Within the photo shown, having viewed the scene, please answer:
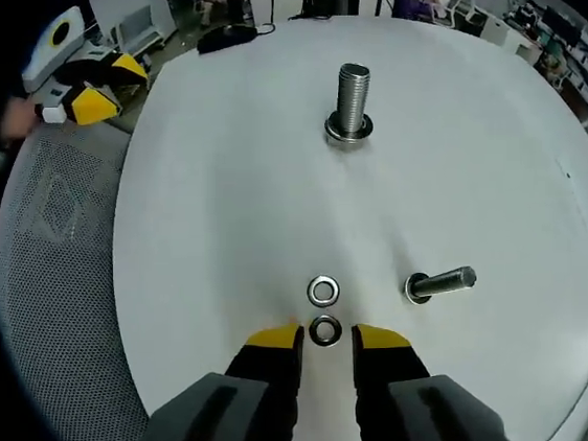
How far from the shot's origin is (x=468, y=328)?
0.342 ft

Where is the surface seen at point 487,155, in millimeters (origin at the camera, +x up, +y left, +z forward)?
(70, -192, 152)

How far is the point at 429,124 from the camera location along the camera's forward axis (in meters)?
0.171

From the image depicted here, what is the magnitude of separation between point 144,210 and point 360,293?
195 millimetres

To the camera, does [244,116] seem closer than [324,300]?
No

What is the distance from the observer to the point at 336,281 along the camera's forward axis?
0.131 m

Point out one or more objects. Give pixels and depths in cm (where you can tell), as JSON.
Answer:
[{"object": "thin bolt", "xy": [441, 284], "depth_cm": 8.5}, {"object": "thick threaded stud", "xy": [349, 106], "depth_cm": 13.3}, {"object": "mesh chair", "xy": [43, 241]}]

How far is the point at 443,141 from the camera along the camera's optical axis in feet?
0.532

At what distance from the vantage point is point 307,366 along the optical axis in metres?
0.114

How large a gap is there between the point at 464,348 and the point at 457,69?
38.3 cm

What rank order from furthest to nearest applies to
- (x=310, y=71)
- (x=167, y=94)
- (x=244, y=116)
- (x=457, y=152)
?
(x=167, y=94)
(x=310, y=71)
(x=244, y=116)
(x=457, y=152)

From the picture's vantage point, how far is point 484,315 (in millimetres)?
105

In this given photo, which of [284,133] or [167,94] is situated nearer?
[284,133]

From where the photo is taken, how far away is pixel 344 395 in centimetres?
10.3

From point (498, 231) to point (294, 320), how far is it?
6.99 inches

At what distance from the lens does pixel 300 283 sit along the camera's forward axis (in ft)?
0.440

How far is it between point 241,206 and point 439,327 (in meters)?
0.164

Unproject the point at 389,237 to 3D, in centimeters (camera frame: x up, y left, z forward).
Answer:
(-1.1, -6.3, 13.7)
